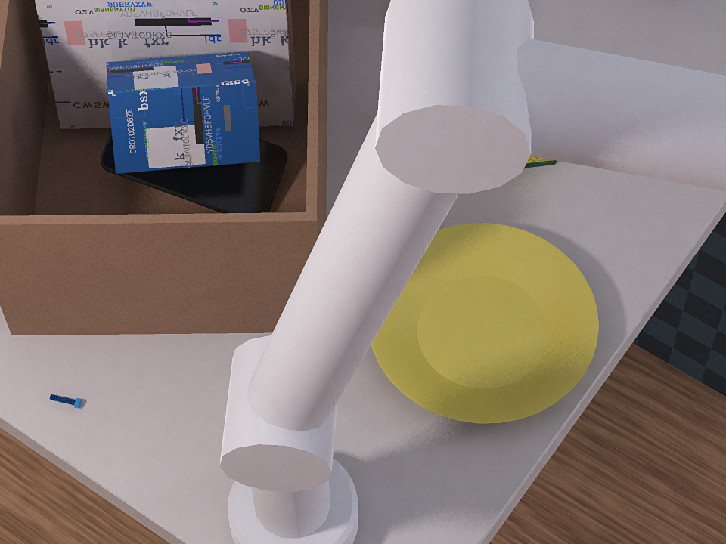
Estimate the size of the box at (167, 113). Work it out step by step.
Physical size ≈ 11.7 cm
Opposite edges: (110, 118), (256, 106)
Size in the image = sqrt((256 - 110)^2 + (118 - 106)^2) = 146 px
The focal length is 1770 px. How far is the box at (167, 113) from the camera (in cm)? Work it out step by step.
Depth = focal length * physical size / size in the image = 1770 * 11.7 / 146 = 141.8 cm
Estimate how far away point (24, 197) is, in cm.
149.0
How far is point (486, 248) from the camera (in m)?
1.490
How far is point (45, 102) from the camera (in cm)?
158.7
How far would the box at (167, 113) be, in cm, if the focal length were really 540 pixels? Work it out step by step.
Depth = focal length * physical size / size in the image = 540 * 11.7 / 146 = 43.3 cm
